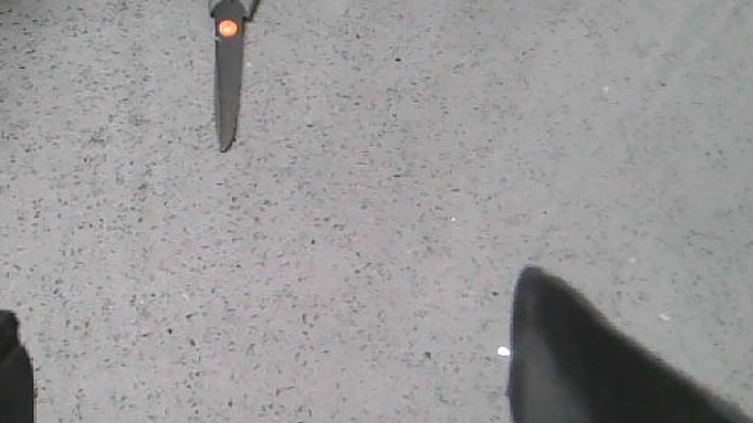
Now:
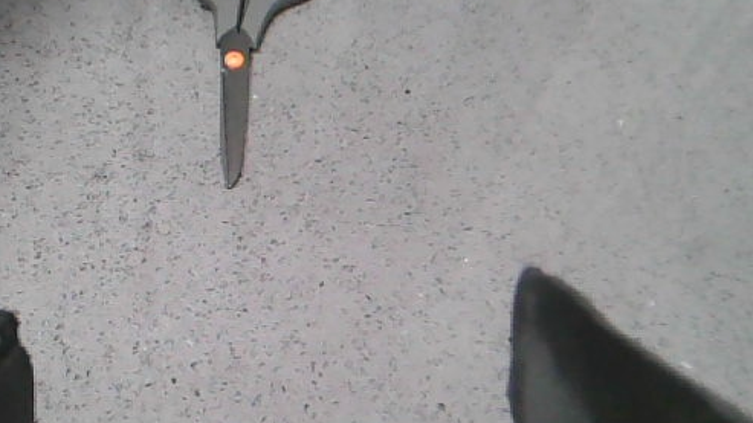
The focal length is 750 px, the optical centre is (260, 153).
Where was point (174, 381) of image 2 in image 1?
[170, 331]
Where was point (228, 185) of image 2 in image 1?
[222, 149]
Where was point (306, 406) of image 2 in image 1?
[297, 355]
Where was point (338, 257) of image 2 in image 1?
[329, 216]
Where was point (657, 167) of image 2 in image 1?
[641, 131]
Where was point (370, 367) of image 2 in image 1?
[359, 318]
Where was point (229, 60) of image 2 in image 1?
[223, 29]
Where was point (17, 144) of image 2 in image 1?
[15, 109]
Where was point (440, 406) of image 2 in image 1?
[426, 355]
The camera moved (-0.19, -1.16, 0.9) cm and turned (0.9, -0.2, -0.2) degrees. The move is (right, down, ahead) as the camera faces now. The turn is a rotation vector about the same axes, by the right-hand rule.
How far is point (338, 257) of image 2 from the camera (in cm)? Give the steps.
Match in image 1: (329, 216)
Lens distortion: small
Corrected for the turn = (329, 216) rotated by (-0.9, 0.2, 0.2) degrees = (332, 228)
Shift in y = 228 − 257 = -29 px
Pixels from centre = 228 − 153 = 75 px
Depth = (focal length × move down − pixels from centre × move ahead) ÷ shift = (750 × (-1.16) − 75 × 0.9) ÷ (-29) = (-870 − 67.5) ÷ (-29) = -937.5 ÷ (-29) = 32.3 cm
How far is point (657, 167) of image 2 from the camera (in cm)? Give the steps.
Match in image 1: (641, 131)
Lens distortion: small
Corrected for the turn = (641, 131) rotated by (-0.9, 0.2, 0.2) degrees = (644, 144)
Shift in y = 144 − 167 = -23 px
Pixels from centre = 144 − 153 = -9 px
Depth = (focal length × move down − pixels from centre × move ahead) ÷ shift = (750 × (-1.16) − (-9) × 0.9) ÷ (-23) = (-870 − (-8.1)) ÷ (-23) = -861.9 ÷ (-23) = 37.5 cm
